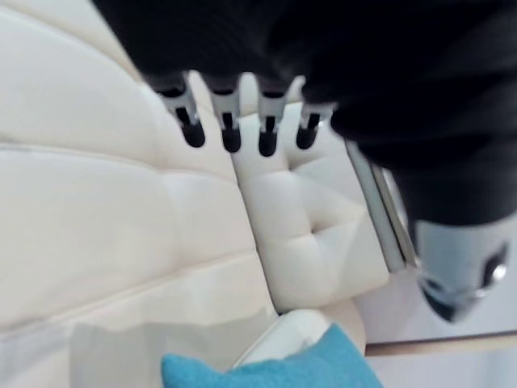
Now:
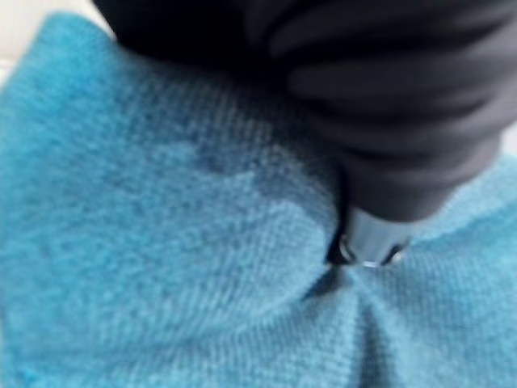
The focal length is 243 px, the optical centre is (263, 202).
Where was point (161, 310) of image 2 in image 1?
out of view
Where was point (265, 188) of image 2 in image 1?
out of view
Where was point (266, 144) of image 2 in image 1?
out of view
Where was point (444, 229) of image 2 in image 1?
out of view
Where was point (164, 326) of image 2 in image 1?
out of view
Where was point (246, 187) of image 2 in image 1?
out of view
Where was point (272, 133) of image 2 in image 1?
out of view
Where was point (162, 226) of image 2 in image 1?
out of view
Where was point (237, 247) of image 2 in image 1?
out of view
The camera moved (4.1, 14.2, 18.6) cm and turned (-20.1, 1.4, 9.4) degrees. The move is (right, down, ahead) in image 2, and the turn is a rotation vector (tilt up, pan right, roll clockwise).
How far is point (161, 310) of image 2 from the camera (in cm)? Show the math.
Match in image 1: out of view, so can't triangulate
Depth ≈ 6.1 cm
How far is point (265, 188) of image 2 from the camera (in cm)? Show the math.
Match in image 1: out of view, so can't triangulate
Depth ≈ 6.5 cm
